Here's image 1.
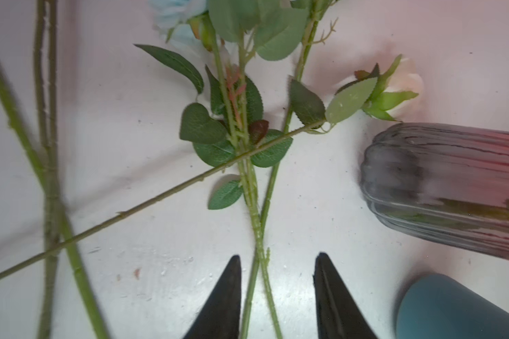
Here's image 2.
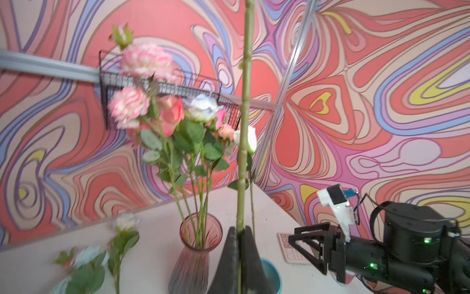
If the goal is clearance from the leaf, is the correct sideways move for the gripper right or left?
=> Right.
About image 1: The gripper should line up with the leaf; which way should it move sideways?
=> Right.
